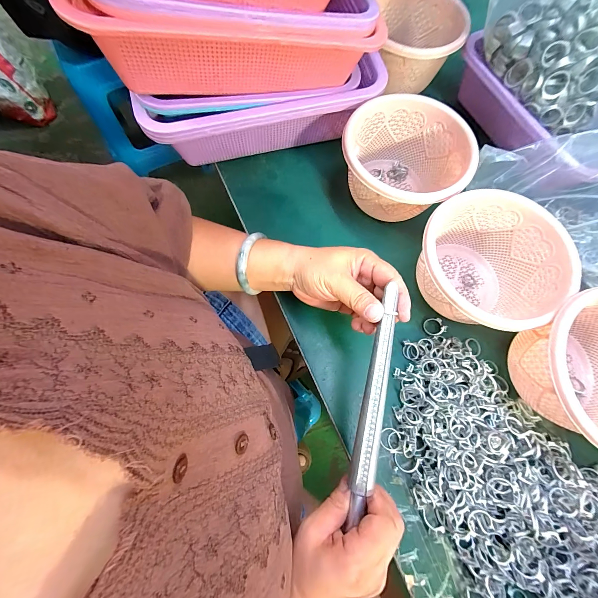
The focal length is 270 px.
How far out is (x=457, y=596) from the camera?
25.8 centimetres

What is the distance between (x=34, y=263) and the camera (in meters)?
0.14

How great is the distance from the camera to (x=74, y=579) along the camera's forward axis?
11.5 cm

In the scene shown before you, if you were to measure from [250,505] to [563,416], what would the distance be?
0.29 meters

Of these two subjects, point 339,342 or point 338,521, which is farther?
point 339,342

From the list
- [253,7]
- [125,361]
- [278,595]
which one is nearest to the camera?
[125,361]

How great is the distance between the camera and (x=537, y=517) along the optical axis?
25.8 cm

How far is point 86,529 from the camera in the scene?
0.401 feet

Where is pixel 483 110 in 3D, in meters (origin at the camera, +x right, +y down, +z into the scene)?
(0.295, -0.300, 0.439)

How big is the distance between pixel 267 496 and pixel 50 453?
0.13 meters

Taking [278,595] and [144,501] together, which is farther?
[278,595]

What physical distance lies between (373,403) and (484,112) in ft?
1.63

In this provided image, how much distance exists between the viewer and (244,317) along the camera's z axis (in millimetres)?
448

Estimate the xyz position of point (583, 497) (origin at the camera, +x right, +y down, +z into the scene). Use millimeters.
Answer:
(273, 190, 264)

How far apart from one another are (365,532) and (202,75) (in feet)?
1.45

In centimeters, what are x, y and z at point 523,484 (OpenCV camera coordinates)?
(21.8, 18.0, 26.7)

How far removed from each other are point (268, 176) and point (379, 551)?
0.42 meters

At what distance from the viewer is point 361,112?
32.8 centimetres

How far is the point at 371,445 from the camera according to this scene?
23.4 cm

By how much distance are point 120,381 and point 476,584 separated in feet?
1.17

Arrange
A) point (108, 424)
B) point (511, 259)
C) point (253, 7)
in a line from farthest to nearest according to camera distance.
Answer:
point (511, 259) → point (253, 7) → point (108, 424)

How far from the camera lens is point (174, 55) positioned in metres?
0.25

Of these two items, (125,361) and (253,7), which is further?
(253,7)
